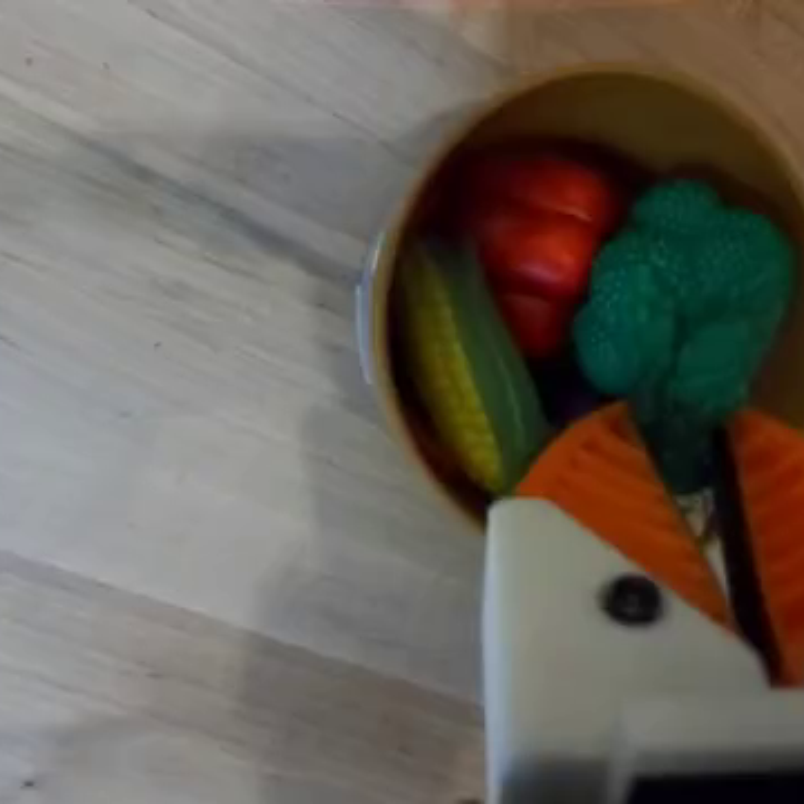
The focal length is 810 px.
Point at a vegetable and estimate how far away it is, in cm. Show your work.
Pixel: (463, 356)
Endpoints: (419, 388), (512, 345)
Size in the image = √((512 - 419)² + (388 - 345)²) = 102 px
Real size ≈ 3.0 cm
Depth = focal length × real size / size in the image = 810 × 3.0 / 102 = 23.8 cm
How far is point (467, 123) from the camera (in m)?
0.208
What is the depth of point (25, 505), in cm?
27.5
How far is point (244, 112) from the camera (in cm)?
28.5
